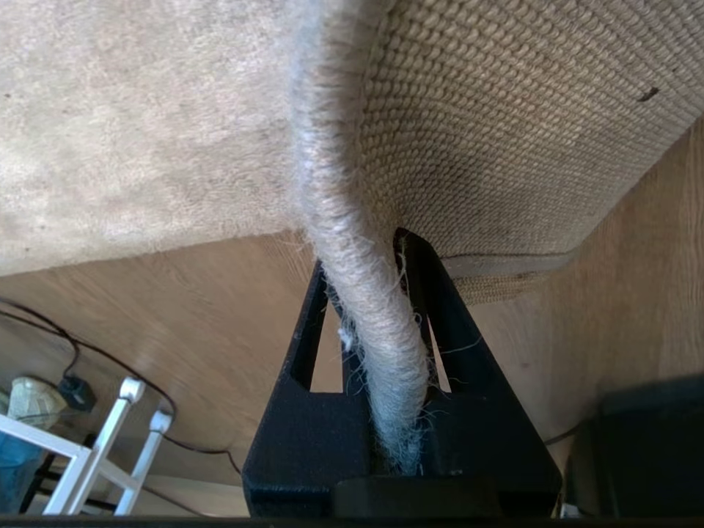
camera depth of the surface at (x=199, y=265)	58cm
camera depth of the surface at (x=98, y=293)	69cm
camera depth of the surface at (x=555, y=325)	53cm
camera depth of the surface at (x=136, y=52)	36cm
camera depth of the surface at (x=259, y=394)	86cm
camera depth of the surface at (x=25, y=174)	49cm
